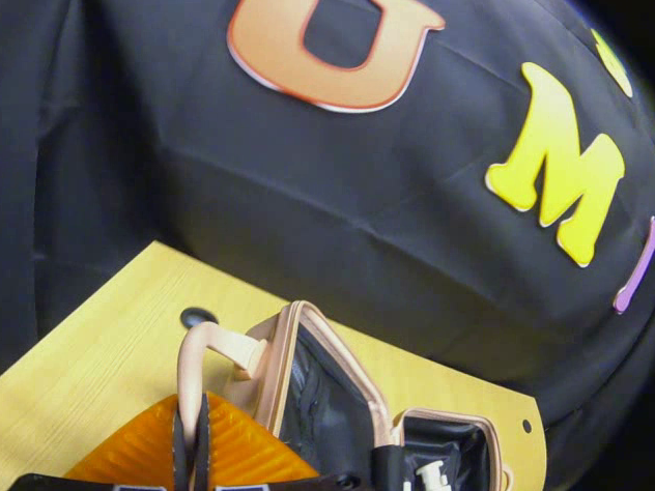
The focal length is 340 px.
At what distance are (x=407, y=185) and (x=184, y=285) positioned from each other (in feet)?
1.160

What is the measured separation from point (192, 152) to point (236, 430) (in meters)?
0.417

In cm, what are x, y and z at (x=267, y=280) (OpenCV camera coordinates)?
(-9.2, 6.2, 50.6)

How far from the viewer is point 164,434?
0.274ft

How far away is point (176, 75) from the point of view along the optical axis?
1.183ft

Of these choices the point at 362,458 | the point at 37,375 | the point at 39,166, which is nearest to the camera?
the point at 37,375

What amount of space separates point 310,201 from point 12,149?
1.507ft

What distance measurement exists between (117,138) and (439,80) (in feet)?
1.601

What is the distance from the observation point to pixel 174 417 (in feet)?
0.317

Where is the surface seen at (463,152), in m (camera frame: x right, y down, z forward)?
(0.211, -0.146, 0.436)

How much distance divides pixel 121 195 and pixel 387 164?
40.7 centimetres

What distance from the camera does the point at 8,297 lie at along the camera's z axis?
14.42 inches

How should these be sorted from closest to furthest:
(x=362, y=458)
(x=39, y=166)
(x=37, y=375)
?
(x=37, y=375) < (x=362, y=458) < (x=39, y=166)

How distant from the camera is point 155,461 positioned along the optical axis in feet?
0.216

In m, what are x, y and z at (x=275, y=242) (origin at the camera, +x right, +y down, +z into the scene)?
(-0.077, -0.004, 0.481)

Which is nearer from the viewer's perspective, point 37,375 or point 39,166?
point 37,375

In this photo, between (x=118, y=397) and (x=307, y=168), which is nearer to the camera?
(x=118, y=397)

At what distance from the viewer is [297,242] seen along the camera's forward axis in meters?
0.482

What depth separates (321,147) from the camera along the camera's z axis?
0.428 metres

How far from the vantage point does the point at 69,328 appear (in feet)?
0.810

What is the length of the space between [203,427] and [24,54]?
1.822 ft

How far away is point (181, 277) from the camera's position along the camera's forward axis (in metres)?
0.433

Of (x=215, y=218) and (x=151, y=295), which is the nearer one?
(x=151, y=295)
